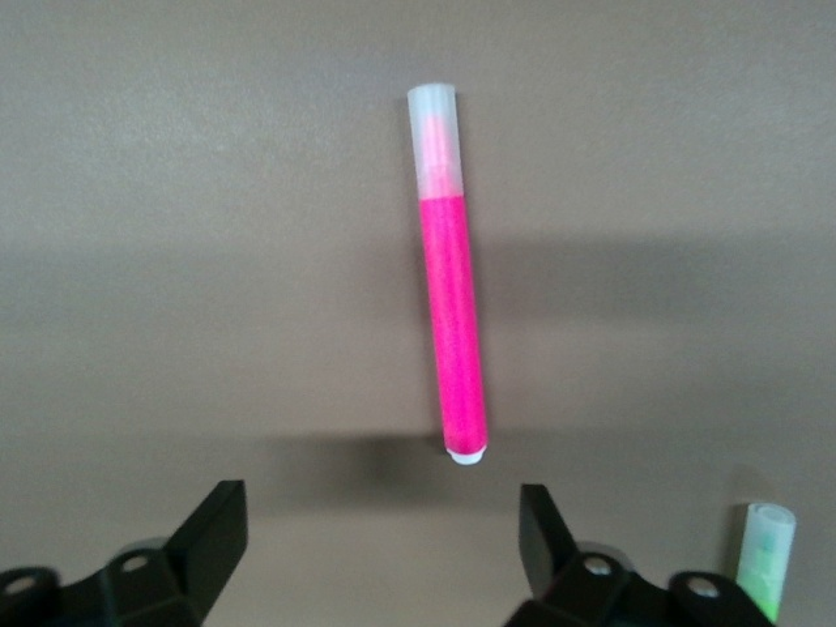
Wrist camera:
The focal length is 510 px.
A vertical line starts at the photo's centre and slides sideways. To cross the green pen at (764, 555) before reaching a side edge, which way should it slide, right or left?
1) left
2) right
=> 2) right
To touch the magenta pen at (451, 301) and then the green pen at (764, 555), should the gripper travel to the right or left?
1) right
2) left
=> 1) right
